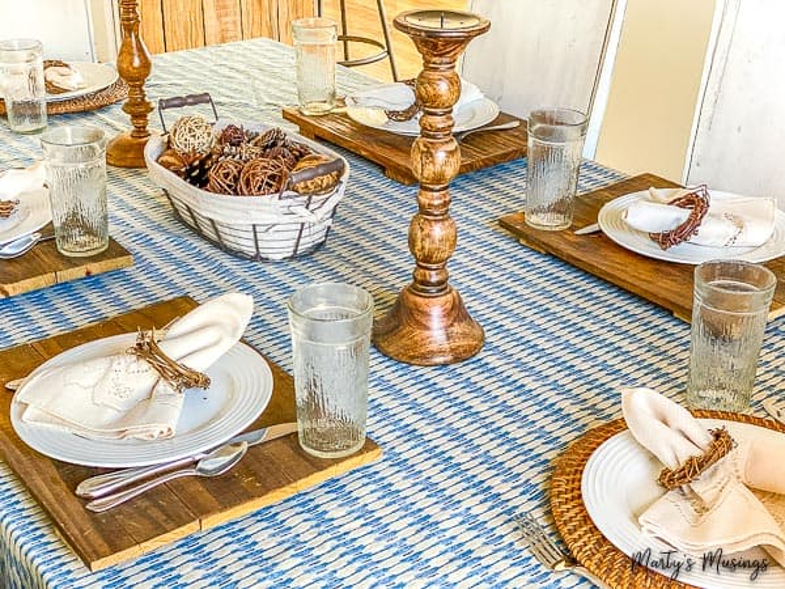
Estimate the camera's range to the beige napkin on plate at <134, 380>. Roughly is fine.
The depth is 168 centimetres.
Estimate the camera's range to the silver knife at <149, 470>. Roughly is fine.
The depth is 159 centimetres.
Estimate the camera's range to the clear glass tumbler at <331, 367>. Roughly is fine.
The depth is 162 centimetres.
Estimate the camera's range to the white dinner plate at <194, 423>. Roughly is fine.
The depth is 165 centimetres.
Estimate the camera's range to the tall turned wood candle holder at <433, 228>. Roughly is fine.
The depth is 183 centimetres.
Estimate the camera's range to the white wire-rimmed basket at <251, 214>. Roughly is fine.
The depth is 200 centimetres.
